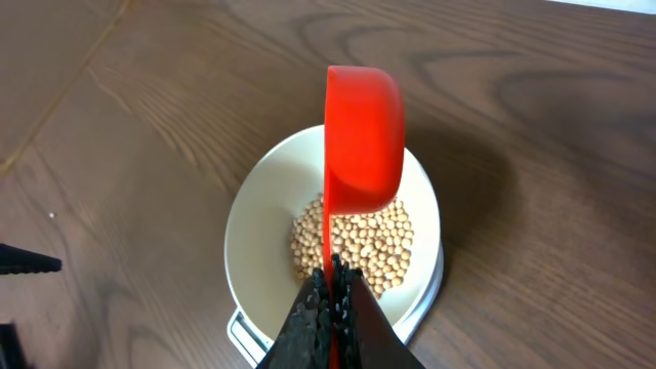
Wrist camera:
Q1. Which is closer to where the photo was taken from, the bowl at x=256, y=221 or the scoop at x=361, y=138?
A1. the scoop

Q2. farther from camera: the surface at x=79, y=231 or the surface at x=644, y=146?
A2. the surface at x=79, y=231

Q3. how far apart the bowl at x=256, y=221 and the scoop at x=361, y=138
A3. 0.211 meters

Q4. Determine whether the surface at x=605, y=177 is located at a distance greater than 0.37 meters from the camera. Reply YES or NO.
A4. NO

Q5. Depth check: is the surface at x=44, y=72 in front of the surface at x=497, y=172 from the camera's point of view? Reply YES or NO.
A5. NO

Q6. Judge whether the surface at x=473, y=196 lies more than 0.1 meters away from the camera. Reply YES or NO.
A6. YES

Q7. If I'm looking through this camera, how far away is the surface at x=155, y=47?
A7. 0.632 meters

